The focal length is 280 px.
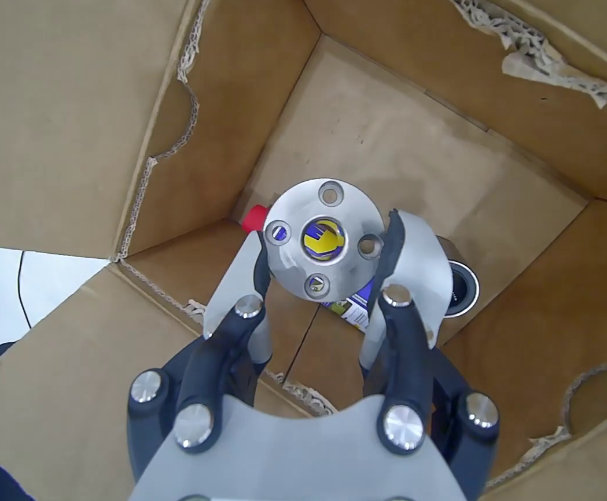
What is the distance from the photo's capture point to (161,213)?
21.0cm

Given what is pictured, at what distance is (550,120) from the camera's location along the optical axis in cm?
14.6

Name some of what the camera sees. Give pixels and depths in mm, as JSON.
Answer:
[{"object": "red cap", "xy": [251, 220], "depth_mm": 275}, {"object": "dark cylinder", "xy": [459, 287], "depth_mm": 216}, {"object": "box", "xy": [441, 131], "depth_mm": 240}, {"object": "round metal flange", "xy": [324, 238], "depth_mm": 126}]

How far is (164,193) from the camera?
0.199 m

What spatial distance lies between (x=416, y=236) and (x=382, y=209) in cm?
18.7

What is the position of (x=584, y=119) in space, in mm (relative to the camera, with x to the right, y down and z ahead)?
(142, -66, 123)

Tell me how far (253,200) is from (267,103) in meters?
0.111

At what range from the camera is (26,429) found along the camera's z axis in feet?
0.434

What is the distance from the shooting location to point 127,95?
0.133 metres

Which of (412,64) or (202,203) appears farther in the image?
(202,203)

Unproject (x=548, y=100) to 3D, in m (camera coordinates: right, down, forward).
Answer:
(0.127, -0.077, 0.128)

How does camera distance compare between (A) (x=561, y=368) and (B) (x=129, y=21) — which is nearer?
(B) (x=129, y=21)

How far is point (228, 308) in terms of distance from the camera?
93 millimetres

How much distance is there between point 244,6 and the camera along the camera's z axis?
0.147 meters

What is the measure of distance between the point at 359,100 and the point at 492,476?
1.011ft

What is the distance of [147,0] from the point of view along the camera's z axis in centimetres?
10.8

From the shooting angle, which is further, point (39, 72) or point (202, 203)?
point (202, 203)
